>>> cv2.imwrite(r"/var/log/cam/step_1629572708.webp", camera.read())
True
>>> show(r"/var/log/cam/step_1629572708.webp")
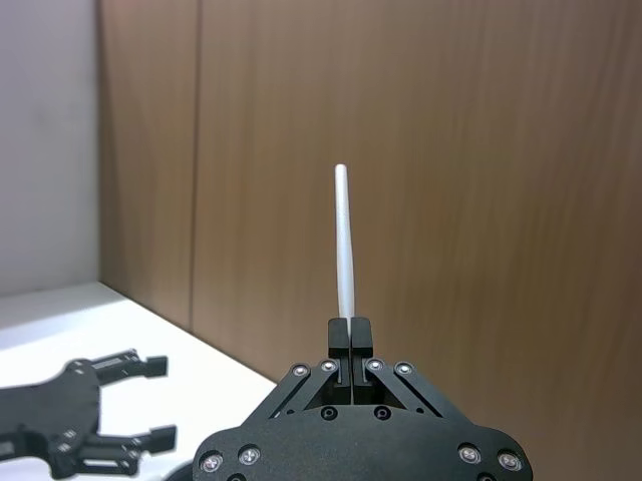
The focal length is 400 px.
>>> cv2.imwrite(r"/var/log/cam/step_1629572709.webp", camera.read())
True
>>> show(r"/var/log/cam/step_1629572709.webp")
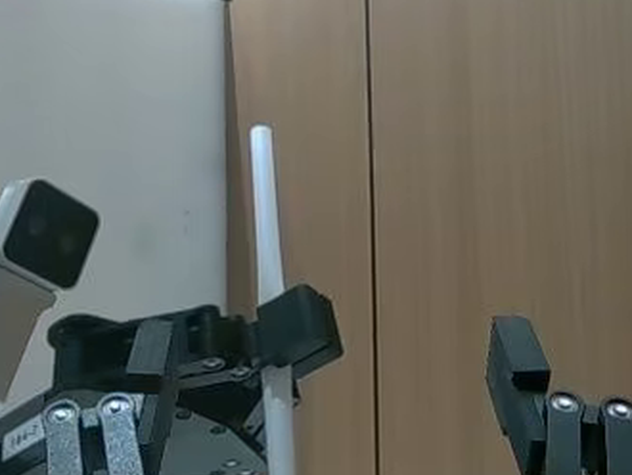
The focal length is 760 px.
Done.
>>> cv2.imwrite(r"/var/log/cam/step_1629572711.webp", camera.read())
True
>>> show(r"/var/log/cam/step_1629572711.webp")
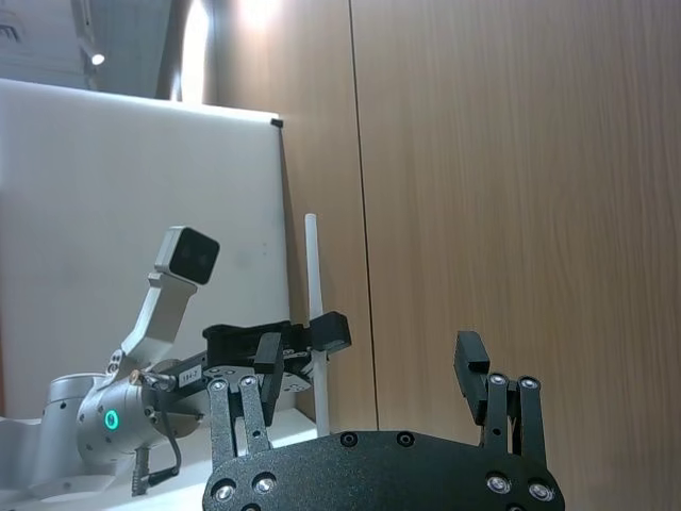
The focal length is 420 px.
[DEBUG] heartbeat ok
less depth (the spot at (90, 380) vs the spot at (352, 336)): spot at (90, 380)
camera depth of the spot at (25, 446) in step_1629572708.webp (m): 0.258
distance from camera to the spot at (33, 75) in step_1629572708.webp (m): 0.744
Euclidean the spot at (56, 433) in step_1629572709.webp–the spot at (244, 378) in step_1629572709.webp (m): 0.086
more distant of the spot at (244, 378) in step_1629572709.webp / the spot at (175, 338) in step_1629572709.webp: spot at (244, 378) in step_1629572709.webp
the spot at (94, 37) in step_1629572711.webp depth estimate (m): 2.968
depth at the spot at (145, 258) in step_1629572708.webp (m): 0.780
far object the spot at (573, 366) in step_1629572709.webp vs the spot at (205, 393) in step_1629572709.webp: spot at (573, 366) in step_1629572709.webp
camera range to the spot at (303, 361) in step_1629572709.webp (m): 0.219
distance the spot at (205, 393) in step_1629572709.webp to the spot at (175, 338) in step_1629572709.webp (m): 0.068
